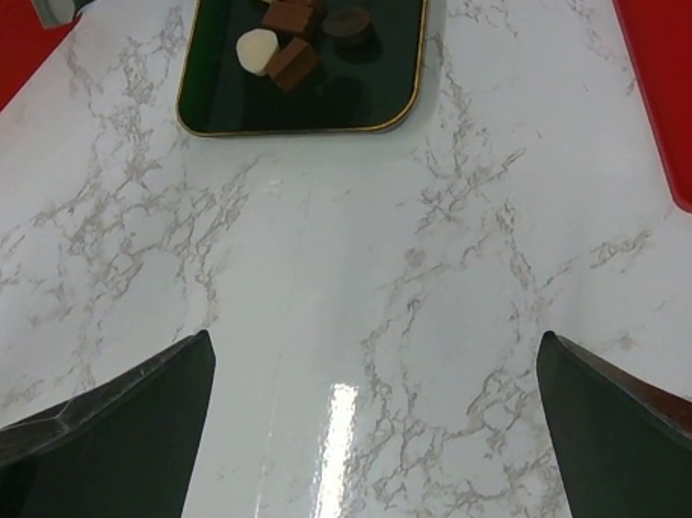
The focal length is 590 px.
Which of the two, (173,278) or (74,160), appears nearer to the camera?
(173,278)

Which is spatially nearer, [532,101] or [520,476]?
[520,476]

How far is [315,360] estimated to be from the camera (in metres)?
0.379

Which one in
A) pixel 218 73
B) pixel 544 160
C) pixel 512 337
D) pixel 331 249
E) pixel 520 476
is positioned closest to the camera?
pixel 520 476

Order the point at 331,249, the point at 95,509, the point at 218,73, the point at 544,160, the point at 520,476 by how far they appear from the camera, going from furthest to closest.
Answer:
the point at 218,73 > the point at 331,249 > the point at 544,160 > the point at 520,476 > the point at 95,509

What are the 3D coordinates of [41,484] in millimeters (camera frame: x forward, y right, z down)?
(77, -39, 29)

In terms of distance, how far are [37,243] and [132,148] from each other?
0.107m

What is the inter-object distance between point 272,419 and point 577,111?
277 millimetres

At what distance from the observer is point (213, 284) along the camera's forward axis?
0.418 metres

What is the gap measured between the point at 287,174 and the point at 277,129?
33 mm

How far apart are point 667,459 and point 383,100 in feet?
1.179

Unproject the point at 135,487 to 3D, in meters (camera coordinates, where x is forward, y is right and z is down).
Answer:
(0.105, -0.037, 0.040)

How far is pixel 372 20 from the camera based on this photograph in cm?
43.3

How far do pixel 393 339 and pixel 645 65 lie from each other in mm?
234

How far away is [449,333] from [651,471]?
272 mm

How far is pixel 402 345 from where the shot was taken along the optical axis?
1.193 ft

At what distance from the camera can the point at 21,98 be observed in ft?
1.741

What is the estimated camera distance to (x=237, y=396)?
1.278ft

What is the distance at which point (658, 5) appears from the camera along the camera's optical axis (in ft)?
1.211

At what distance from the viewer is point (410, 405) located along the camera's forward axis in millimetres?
353

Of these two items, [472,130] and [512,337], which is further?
[472,130]

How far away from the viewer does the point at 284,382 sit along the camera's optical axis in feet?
1.253

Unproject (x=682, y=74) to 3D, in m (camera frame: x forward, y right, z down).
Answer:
(0.352, 0.208, -0.114)
